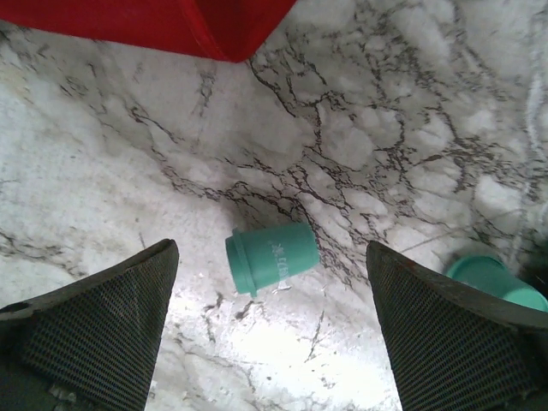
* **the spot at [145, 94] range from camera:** 18.0 cm
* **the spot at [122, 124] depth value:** 18.3 cm
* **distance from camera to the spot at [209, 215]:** 18.9 cm
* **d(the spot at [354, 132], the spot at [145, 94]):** 11.5 cm
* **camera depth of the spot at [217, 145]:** 18.3 cm
